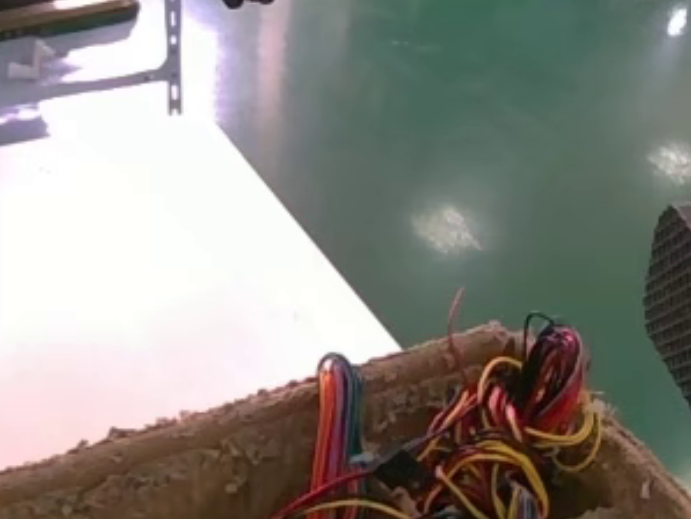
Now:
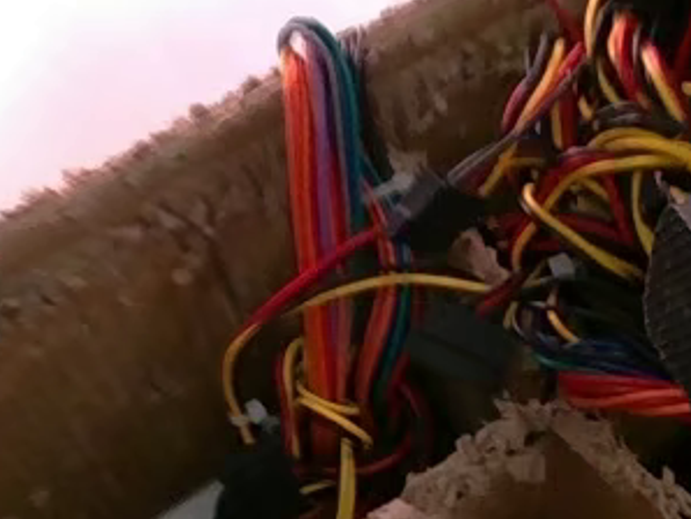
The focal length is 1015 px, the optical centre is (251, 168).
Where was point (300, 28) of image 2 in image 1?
[333, 357]
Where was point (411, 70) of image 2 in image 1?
[380, 395]
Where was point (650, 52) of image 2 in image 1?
[510, 407]
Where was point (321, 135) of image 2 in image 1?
[337, 415]
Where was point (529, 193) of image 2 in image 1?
[440, 468]
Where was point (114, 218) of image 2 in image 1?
[207, 443]
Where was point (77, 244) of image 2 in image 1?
[183, 453]
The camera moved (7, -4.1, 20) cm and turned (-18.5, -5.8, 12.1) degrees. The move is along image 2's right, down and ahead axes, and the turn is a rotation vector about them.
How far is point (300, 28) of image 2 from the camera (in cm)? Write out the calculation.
Match in image 1: (333, 357)
Lens distortion: small
Without the rotation = (333, 357) rotated by (18.5, 5.8, -12.1) degrees = (441, -4)
Disparity in x = 441 - 300 = 141 px
Pixels from centre = 441 - 251 = 190 px
Depth = (focal length * move right - pixels from centre * move ahead) / disparity = (1015 * 7 - 190 * 20) / 141 = (7105 - 3800) / 141 = 3305 / 141 = 23.4 cm
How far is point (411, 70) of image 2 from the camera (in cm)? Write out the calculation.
Match in image 1: (380, 395)
Lens distortion: small
Without the rotation = (380, 395) rotated by (18.5, 5.8, -12.1) degrees = (494, 23)
Disparity in x = 494 - 411 = 83 px
Pixels from centre = 494 - 251 = 243 px
Depth = (focal length * move right - pixels from centre * move ahead) / disparity = (1015 * 7 - 243 * 20) / 83 = (7105 - 4860) / 83 = 2245 / 83 = 27.0 cm
